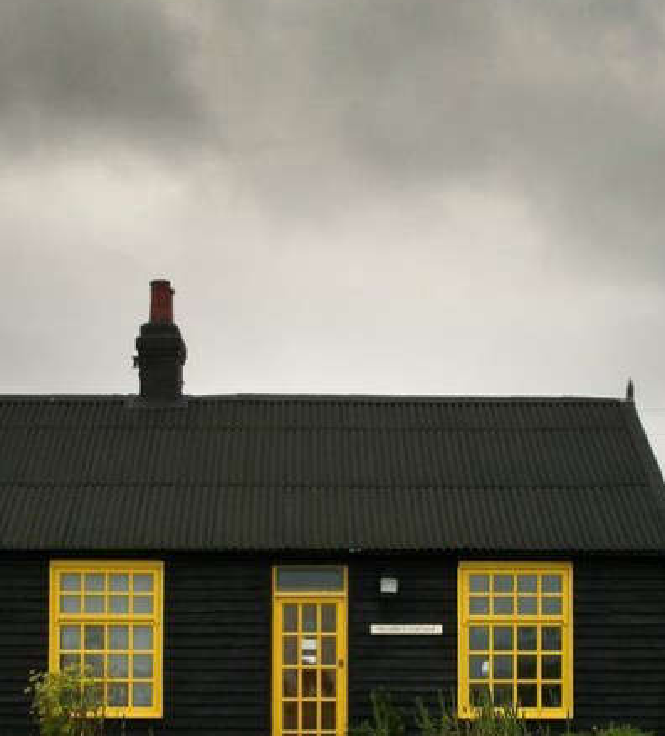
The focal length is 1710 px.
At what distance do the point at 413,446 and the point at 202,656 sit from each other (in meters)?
4.22

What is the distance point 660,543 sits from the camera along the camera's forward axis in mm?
20980

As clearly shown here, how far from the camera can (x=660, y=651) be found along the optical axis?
68.7 ft

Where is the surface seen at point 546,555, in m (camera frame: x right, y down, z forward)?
(2.60, 2.27, 20.93)

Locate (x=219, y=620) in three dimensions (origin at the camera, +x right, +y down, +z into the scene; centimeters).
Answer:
(-138, 306, 2087)

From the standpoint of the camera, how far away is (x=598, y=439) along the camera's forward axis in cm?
2315

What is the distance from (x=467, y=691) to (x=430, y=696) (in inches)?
17.6

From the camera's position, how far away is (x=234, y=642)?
68.3 feet

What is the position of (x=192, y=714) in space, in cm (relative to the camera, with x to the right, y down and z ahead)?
(-169, 416, 2075)

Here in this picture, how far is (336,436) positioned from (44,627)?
4798 millimetres

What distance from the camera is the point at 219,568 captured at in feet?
68.6

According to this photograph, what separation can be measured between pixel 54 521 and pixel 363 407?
4.93 metres

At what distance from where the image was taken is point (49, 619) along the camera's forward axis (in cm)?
2087

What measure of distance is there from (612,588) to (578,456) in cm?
228

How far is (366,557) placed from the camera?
2089 cm

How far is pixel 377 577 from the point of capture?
20.9 meters

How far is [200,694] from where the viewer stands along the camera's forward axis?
2077cm

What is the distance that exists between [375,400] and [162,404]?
2.98 metres
